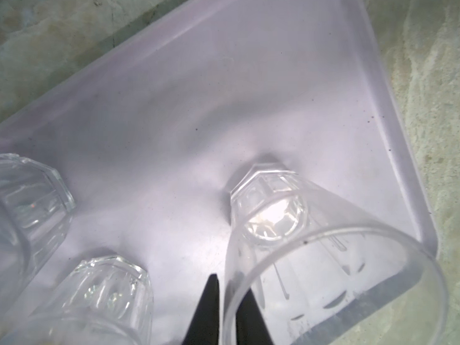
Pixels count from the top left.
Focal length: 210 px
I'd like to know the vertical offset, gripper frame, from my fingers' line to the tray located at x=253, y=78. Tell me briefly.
Jog 2.8 inches up.
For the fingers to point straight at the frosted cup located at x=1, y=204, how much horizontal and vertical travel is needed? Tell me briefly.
Slide 3.7 inches to the left and 1.3 inches up.
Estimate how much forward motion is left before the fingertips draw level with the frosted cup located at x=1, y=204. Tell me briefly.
About 0.5 inches.
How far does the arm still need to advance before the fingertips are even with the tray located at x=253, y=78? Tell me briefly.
3.7 inches.
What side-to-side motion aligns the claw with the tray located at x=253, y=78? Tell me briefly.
0.9 inches to the right, approximately.
